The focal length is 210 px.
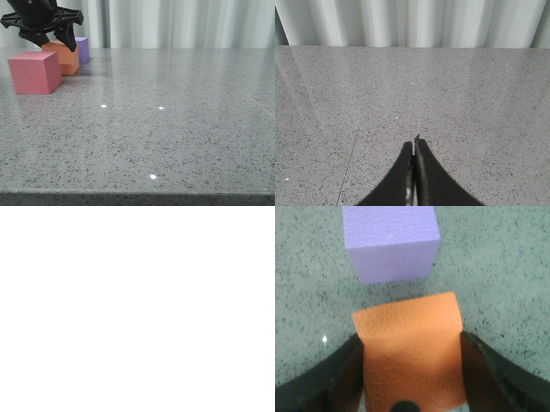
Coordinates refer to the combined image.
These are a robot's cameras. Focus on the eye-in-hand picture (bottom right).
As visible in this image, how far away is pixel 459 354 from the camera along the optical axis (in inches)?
4.46

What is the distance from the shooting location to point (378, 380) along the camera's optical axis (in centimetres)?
10.4

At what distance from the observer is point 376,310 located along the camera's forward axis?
11.3 centimetres

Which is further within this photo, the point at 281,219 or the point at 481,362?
the point at 281,219

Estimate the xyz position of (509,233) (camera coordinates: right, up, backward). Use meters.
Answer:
(0.097, 0.066, -0.212)

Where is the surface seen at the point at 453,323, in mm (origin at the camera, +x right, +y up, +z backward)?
(22, -13, -115)

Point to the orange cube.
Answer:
[413, 352]

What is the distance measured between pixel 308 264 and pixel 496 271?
0.170m

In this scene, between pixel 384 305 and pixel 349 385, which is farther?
pixel 384 305

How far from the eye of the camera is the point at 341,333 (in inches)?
6.71

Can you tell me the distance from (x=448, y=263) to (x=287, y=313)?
14.4 centimetres

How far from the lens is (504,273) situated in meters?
0.197

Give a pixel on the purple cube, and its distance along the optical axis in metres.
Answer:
[391,244], 0.132 metres

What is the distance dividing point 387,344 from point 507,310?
12.5 centimetres

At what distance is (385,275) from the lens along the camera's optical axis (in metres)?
0.175

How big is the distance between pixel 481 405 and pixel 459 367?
0.023 metres

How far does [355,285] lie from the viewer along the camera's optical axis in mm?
184

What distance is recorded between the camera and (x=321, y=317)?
0.570 feet
